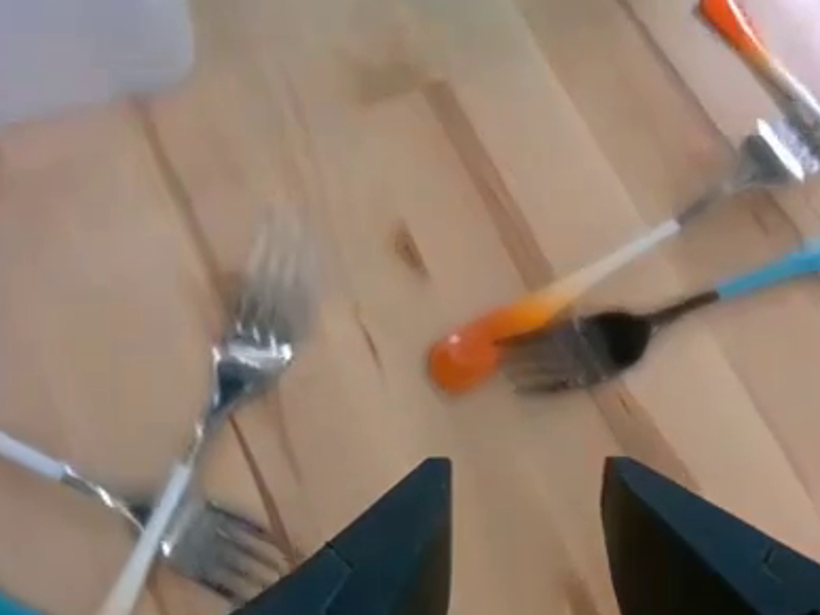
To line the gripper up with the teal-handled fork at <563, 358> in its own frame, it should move 2.0 cm to the right and 2.9 cm down.
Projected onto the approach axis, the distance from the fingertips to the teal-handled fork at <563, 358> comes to 14.5 cm.
